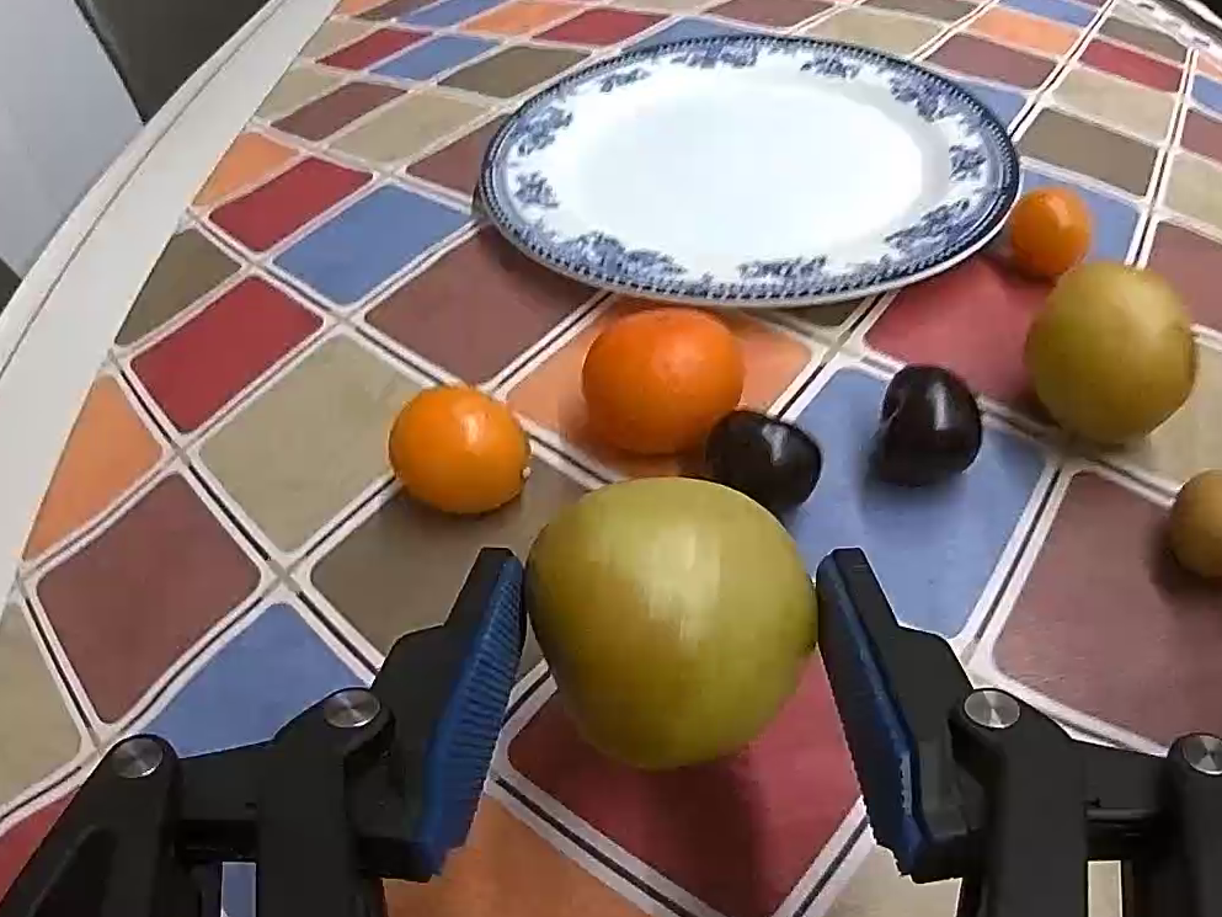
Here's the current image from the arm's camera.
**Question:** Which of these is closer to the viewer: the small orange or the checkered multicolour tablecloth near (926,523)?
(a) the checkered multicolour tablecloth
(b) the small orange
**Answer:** a

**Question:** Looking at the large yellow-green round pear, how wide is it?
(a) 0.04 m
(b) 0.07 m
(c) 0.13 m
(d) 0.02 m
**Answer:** a

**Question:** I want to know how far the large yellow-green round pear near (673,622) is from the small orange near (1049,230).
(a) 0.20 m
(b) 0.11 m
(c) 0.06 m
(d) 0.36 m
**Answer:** a

